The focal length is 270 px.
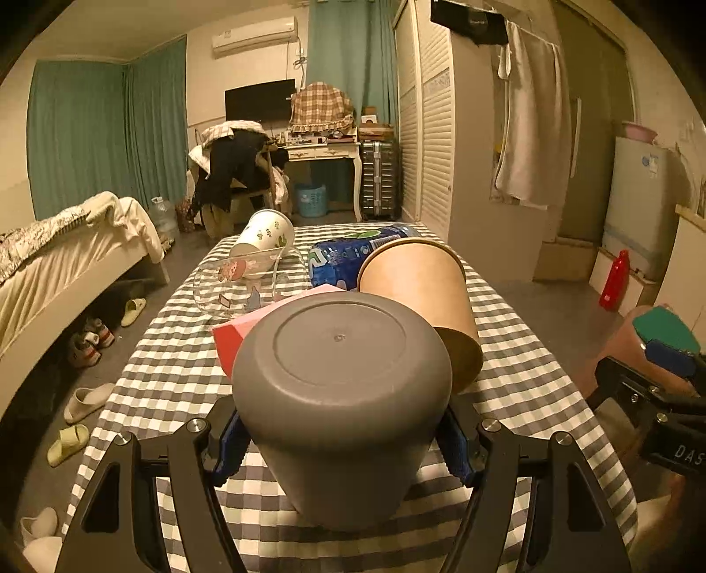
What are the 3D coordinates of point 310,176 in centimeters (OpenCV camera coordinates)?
(-32.1, -122.2, 245.4)

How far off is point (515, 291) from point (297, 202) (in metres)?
2.04

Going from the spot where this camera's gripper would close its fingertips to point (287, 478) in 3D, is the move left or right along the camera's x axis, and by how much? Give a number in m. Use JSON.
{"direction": "left", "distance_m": 0.018}

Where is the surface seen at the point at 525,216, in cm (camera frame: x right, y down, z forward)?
(95.9, -44.8, 114.4)

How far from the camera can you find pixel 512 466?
54 millimetres

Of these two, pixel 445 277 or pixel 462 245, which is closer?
pixel 445 277

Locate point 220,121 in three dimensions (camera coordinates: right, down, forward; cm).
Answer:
(-129.8, -191.4, 220.1)

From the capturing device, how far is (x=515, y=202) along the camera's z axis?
1110 mm

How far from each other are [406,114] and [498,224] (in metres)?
1.42

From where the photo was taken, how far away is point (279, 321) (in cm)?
8.5

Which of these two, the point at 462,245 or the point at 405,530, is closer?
the point at 405,530

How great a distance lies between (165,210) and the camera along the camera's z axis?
7.004ft

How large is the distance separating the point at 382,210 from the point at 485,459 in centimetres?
240.9

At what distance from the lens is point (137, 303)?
120.8cm

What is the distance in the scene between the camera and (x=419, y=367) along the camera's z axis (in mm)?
70

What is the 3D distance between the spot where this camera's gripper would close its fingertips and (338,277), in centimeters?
10.8

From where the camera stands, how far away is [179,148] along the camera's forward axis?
2352mm

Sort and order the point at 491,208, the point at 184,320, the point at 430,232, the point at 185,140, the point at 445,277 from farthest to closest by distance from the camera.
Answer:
the point at 185,140 → the point at 491,208 → the point at 430,232 → the point at 184,320 → the point at 445,277

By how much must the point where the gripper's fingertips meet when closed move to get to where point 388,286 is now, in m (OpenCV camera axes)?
(0.028, -0.044, 0.037)

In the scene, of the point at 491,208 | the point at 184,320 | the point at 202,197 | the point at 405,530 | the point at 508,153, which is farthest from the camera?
the point at 202,197

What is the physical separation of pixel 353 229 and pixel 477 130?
39.37 inches

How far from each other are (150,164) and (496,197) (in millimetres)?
3598

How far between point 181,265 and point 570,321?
8.076ft

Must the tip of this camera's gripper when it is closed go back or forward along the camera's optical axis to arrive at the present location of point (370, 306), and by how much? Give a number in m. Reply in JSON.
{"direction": "back", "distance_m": 0.039}

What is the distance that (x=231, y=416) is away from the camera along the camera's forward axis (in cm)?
8.1

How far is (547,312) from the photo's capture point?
1093 millimetres

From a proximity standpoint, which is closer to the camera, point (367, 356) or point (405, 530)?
point (367, 356)
